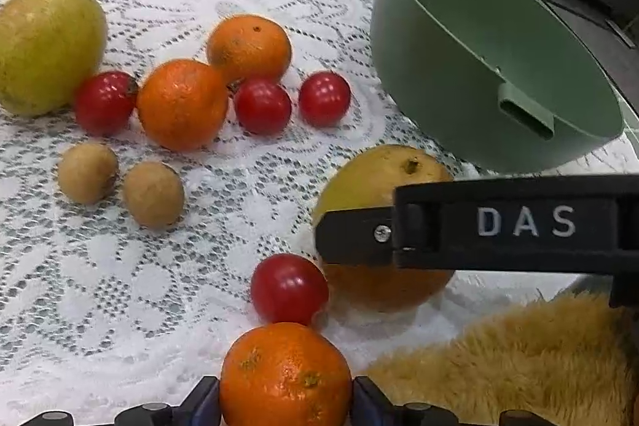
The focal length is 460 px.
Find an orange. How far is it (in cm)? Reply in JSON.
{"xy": [282, 377], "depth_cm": 13.2}
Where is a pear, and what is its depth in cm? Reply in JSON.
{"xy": [43, 42], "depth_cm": 16.4}
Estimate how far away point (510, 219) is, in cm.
8.4
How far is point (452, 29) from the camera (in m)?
0.334
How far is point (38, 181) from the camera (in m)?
0.190
